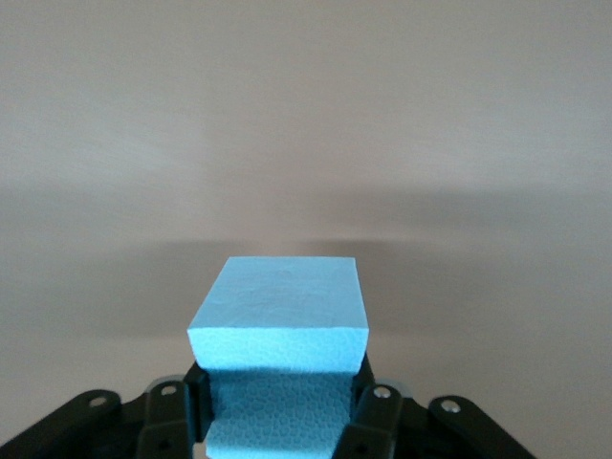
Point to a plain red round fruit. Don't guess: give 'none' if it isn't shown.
none
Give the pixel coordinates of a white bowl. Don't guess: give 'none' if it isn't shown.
none
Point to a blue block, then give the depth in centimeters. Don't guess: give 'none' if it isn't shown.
x=282, y=326, 13 cm
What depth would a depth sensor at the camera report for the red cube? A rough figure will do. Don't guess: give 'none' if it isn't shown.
none
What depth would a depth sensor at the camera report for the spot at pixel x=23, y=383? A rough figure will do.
Roughly 29 cm.
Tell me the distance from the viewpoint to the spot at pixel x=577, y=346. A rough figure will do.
Its depth is about 31 cm.
